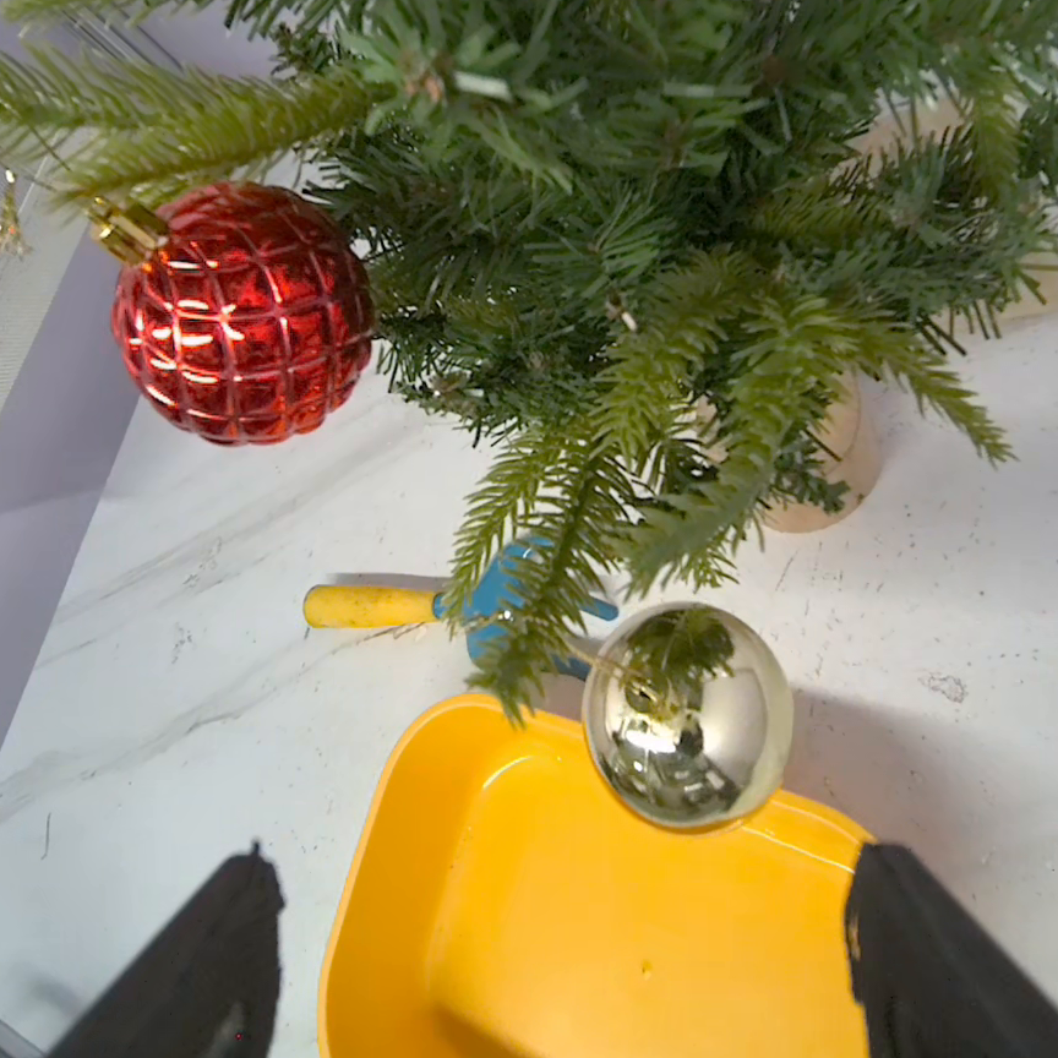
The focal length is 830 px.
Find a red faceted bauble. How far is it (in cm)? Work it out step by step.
Pixel: (246, 306)
Edge pixels: (177, 425), (316, 209)
Span in pixels = sqrt((316 - 177)^2 + (425 - 209)^2) = 257 px
Real span: about 5.5 cm
Depth = focal length * real span / span in pixels = 830 * 5.5 / 257 = 17.8 cm
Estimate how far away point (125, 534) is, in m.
0.701
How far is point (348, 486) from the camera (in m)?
0.589
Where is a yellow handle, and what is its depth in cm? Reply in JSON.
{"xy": [361, 607], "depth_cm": 51.2}
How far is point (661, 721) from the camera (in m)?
0.210
